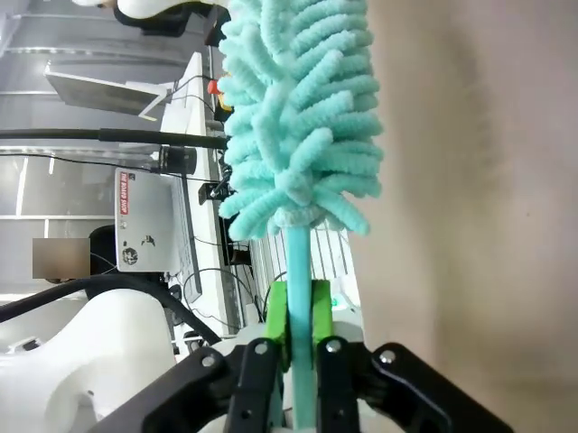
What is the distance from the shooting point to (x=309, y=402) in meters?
0.121

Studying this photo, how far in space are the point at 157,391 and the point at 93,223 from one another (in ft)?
9.458

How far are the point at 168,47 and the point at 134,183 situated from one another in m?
3.121

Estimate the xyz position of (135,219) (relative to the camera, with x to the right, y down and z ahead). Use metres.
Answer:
(-0.491, -0.012, 0.962)

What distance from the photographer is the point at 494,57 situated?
18.5 centimetres

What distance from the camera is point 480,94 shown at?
201 mm

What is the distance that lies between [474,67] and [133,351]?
1.334ft

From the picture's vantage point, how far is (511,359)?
7.03 inches

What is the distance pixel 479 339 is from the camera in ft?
0.669

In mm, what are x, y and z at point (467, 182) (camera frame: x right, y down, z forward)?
(132, -30, 216)

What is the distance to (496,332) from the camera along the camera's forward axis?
192 mm

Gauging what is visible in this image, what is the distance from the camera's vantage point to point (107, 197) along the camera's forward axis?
2560 mm

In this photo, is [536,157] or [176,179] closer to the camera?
[536,157]

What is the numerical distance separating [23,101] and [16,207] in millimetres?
1106

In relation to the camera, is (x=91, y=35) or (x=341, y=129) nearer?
(x=341, y=129)

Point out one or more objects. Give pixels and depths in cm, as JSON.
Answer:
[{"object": "handle", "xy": [300, 297], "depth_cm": 12.7}]

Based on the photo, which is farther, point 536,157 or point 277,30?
point 536,157

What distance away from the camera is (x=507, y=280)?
188 mm
